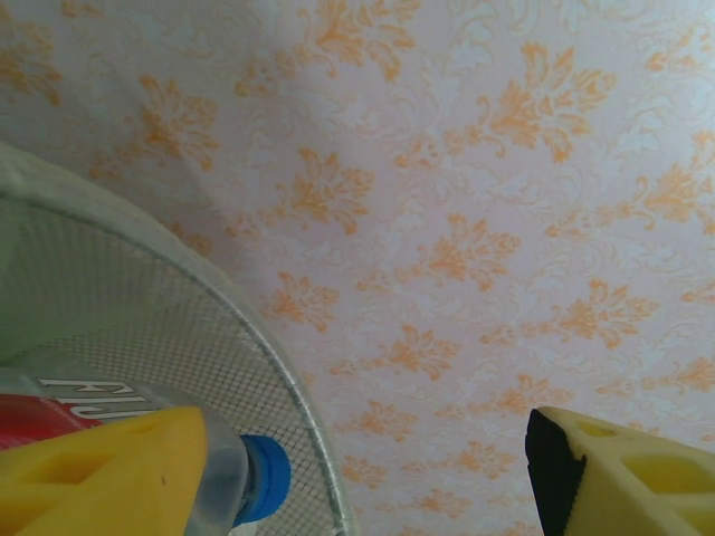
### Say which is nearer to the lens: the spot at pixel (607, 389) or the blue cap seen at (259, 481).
The blue cap seen at (259, 481)

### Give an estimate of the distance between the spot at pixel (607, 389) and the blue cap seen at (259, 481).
26.8 cm

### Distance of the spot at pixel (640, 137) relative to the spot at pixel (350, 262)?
17.2 cm

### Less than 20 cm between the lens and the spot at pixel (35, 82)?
No

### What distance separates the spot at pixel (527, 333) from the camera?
29.6 cm

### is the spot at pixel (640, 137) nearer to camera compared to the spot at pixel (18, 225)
No

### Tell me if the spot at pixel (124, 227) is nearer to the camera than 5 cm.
No

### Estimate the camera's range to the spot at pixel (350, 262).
28.9 cm

